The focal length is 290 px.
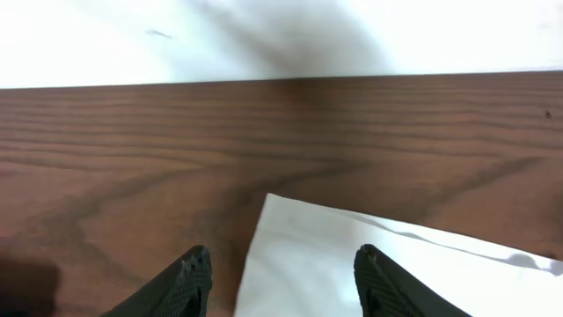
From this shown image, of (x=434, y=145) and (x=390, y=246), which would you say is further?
(x=434, y=145)

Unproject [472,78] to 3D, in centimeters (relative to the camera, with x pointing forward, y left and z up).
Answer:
(20.3, -13.5, 5.7)

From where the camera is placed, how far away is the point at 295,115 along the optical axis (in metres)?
0.19

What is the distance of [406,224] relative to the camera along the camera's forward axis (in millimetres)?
165

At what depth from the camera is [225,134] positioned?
0.19 meters

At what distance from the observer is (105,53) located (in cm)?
18.4

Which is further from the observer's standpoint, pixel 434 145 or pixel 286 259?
pixel 434 145

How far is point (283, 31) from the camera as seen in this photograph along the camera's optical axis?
171mm

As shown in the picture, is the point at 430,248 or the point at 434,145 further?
the point at 434,145

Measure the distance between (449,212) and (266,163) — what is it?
11.3cm

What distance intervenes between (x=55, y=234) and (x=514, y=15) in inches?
11.56

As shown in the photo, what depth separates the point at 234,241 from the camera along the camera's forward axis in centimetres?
16.3

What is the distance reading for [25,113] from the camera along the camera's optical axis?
0.642 feet

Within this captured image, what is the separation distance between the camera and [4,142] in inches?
7.38

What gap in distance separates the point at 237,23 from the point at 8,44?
147 millimetres

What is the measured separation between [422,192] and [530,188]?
0.217 ft

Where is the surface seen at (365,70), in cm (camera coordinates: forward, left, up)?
(20.1, -5.8, 6.3)
